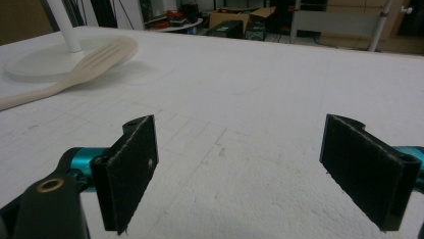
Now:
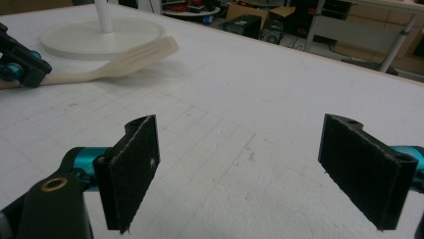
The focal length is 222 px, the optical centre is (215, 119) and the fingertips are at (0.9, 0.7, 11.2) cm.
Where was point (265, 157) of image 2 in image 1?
[237, 151]
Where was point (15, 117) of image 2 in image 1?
out of view
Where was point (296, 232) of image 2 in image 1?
[271, 227]
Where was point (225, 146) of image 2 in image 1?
[194, 145]
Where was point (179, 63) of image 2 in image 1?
[150, 71]
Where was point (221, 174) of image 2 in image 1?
[188, 175]
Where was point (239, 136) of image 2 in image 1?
[208, 133]
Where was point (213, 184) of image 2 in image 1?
[179, 187]
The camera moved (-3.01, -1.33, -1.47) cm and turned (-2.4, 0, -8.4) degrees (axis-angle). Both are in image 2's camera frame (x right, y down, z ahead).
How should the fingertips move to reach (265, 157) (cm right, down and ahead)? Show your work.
Match in image 1: (237, 151)
Lens distortion: small
Without the rotation = (237, 151) rotated by (2.4, 0, 8.4) degrees = (233, 144)
Shift in x = 233 - 265 = -32 px
Pixels from centre = 233 - 215 = 18 px
Depth = (focal length × move right - pixels from centre × move ahead) / shift = (222 × (-3.01) - 18 × (-1.47)) / (-32) = (-668.22 - (-26.46)) / (-32) = -641.76 / (-32) = 20.1 cm
Right of the camera = (x - centre x) × depth / focal length = (265 - 215) × 20.1 / 222 = 4.5 cm
Down from the camera = (y - centre y) × depth / focal length = (157 - 119) × 20.1 / 222 = 3.4 cm
From the fingertips = (right, down, depth) - fingertips = (4.5, 3.4, 20.1) - (0.9, 0.7, 11.2) = (3.6, 2.7, 8.9) cm
Between the fingers? no
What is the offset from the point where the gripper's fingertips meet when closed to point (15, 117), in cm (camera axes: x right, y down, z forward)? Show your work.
Match in image 1: out of view, so can't triangulate
Estimated depth ≈ 21.7 cm
Right of the camera ≈ -19.7 cm
Down from the camera ≈ -0.1 cm
From the fingertips = (right, down, depth) - fingertips = (-19.7, -0.1, 21.7) - (0.9, 0.7, 11.2) = (-20.6, -0.8, 10.5) cm
Between the fingers? no
